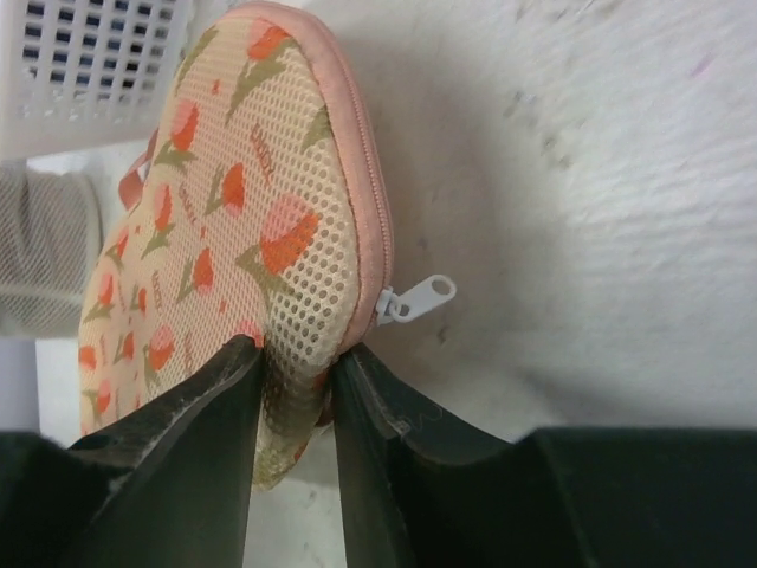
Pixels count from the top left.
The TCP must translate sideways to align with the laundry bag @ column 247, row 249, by 1.5 cm left.
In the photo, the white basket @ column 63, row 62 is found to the left of the gripper.
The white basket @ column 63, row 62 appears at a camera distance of 25.8 cm.
